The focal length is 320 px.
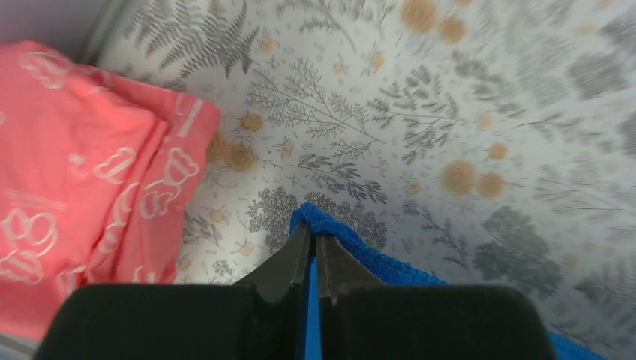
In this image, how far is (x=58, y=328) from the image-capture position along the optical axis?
31 millimetres

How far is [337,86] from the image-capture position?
33.9cm

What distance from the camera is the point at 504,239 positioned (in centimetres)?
37.4

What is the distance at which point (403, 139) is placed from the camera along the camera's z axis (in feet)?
1.15

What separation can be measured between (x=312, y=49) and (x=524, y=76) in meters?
0.24

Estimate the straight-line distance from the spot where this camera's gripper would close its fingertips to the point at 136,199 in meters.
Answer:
0.19

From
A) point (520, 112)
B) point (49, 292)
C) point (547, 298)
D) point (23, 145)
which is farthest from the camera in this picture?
point (547, 298)

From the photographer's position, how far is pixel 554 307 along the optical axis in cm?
38.9

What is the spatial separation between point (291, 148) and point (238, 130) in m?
0.06

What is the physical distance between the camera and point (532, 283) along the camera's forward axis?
383 mm

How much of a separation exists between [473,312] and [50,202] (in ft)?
1.04

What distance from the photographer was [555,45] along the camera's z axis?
14.03 inches

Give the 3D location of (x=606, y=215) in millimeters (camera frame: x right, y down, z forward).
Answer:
(345, 39, 383)

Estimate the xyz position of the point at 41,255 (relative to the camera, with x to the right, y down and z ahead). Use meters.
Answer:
(-0.227, 0.059, 0.261)

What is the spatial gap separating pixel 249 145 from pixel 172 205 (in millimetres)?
95

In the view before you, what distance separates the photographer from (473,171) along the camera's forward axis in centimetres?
36.2

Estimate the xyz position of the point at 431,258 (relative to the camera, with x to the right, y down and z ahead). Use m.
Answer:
(0.128, 0.086, 0.368)

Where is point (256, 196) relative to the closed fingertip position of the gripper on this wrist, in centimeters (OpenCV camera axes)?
(-6.4, -0.5, 19.4)

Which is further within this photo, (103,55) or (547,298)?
(547,298)

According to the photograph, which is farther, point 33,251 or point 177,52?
point 177,52

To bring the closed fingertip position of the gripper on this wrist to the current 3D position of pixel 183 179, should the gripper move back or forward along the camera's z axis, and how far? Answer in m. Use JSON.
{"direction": "forward", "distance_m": 0.137}

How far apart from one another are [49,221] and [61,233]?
0.01 meters

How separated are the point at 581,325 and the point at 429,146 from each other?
300 mm

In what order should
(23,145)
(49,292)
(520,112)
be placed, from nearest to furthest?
(23,145) → (49,292) → (520,112)

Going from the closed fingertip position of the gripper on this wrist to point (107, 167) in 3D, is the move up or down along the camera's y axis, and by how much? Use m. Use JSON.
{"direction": "up", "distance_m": 0.032}

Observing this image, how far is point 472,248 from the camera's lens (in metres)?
0.37

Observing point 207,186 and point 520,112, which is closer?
point 207,186
